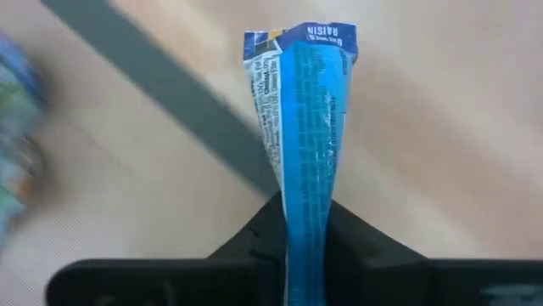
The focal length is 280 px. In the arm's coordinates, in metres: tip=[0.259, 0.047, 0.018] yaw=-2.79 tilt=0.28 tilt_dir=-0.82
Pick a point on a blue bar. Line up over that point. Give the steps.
Blue bar: at (305, 223)
Spot straight below the gripper: (298, 201)
Error right in the image ~ 0.003 m
Error up in the image ~ 0.001 m
Image right, in the arm's axes = (cos(yaw), sin(yaw)) = (cos(-2.79), sin(-2.79)) = (-0.939, -0.344)
Image up, in the arm's axes = (-sin(yaw), cos(yaw)) = (0.344, -0.939)
Move = error right * image right + error up * image up = 0.003 * (-0.939, -0.344) + 0.001 * (0.344, -0.939) = (-0.002, -0.002) m
New position = tip + move = (0.259, 0.047) + (-0.002, -0.002) = (0.257, 0.045) m
Length of the move = sqrt((-0.002)**2 + (-0.002)**2) = 0.003 m
Lined up before moving (within 0.02 m)? 0.003 < 0.02, so yes
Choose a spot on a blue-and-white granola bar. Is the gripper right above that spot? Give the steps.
Blue-and-white granola bar: at (305, 110)
Spot straight below the gripper: (298, 201)
Error right in the image ~ 0.003 m
Error up in the image ~ 0.033 m
Image right, in the arm's axes = (cos(yaw), sin(yaw)) = (cos(-2.79), sin(-2.79)) = (-0.939, -0.344)
Image up, in the arm's axes = (-sin(yaw), cos(yaw)) = (0.344, -0.939)
Move = error right * image right + error up * image up = 0.003 * (-0.939, -0.344) + 0.033 * (0.344, -0.939) = (0.009, -0.032) m
New position = tip + move = (0.259, 0.047) + (0.009, -0.032) = (0.268, 0.015) m
Length of the move = sqrt(0.009**2 + (-0.032)**2) = 0.033 m
Lined up (within 0.02 m)? 0.033 >= 0.02, so no
